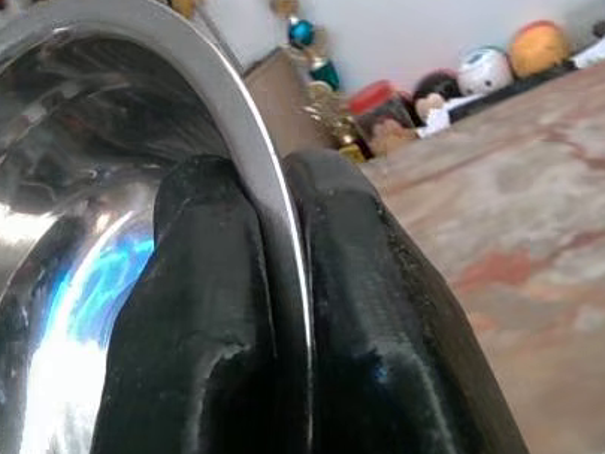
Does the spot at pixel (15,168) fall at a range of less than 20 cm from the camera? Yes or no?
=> Yes.
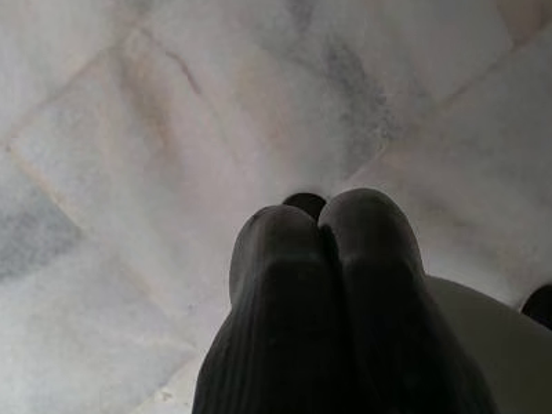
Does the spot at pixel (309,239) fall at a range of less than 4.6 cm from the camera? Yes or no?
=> No.
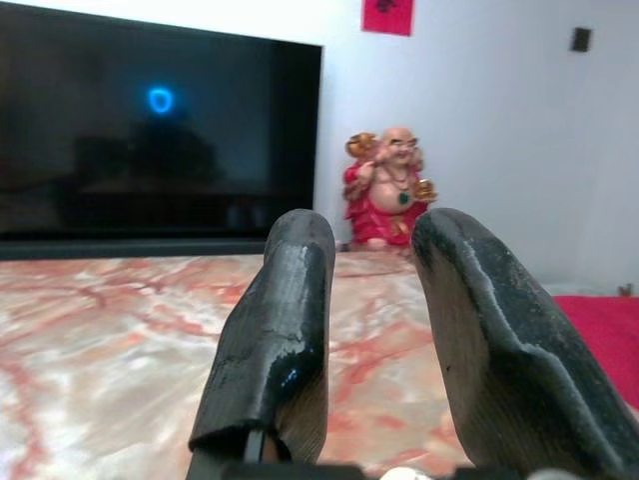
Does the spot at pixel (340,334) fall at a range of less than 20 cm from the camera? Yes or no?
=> No.
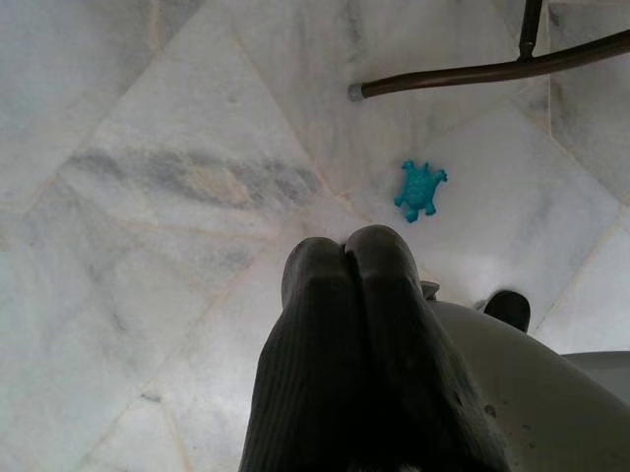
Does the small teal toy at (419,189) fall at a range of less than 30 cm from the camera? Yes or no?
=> No.
